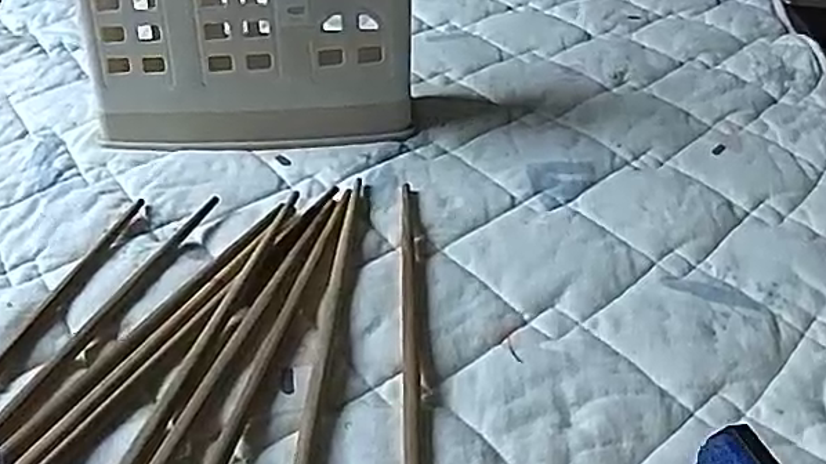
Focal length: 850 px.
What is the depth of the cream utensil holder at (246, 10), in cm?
48.2
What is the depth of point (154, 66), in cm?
47.5
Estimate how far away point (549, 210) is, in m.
0.424
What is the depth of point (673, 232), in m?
0.395
